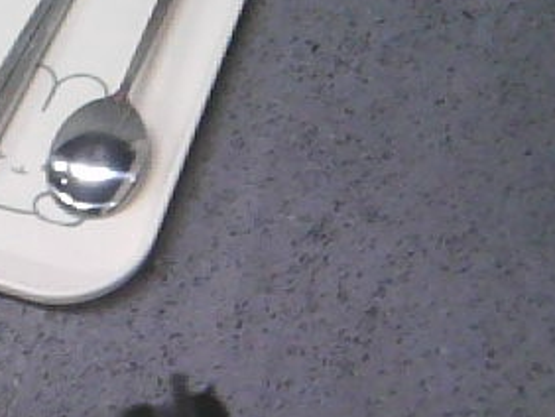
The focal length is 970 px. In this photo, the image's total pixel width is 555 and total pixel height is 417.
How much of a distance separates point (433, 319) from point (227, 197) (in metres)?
0.086

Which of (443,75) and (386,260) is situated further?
(443,75)

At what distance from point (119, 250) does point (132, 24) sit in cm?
11.3

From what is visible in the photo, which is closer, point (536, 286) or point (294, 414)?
point (294, 414)

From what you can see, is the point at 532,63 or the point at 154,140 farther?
the point at 532,63

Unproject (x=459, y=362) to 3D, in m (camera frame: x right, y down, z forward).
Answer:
(0.061, 0.052, 0.338)

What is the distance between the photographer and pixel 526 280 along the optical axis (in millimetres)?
359

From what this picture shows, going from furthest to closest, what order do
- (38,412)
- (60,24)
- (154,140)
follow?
(60,24) > (154,140) > (38,412)

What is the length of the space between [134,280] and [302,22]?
144 millimetres

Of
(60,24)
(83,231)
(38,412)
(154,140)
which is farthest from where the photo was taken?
(60,24)

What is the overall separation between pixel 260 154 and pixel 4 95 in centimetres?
10.4

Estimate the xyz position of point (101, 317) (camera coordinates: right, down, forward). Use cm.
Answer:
(-6.1, 3.8, 33.1)

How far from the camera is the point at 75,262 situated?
1.115 feet

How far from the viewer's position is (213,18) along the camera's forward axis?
0.412m

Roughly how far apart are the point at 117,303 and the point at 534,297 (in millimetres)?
147

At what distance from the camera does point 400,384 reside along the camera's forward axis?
0.331 meters

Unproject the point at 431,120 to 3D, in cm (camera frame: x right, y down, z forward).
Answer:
(6.1, -3.5, 39.6)

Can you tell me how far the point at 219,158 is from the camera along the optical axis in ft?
1.229

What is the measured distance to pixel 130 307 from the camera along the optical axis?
0.334m

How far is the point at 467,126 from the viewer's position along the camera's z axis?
0.396m

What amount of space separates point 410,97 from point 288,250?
0.091 meters

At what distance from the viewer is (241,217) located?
36.1 centimetres

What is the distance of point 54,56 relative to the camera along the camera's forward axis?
393 millimetres
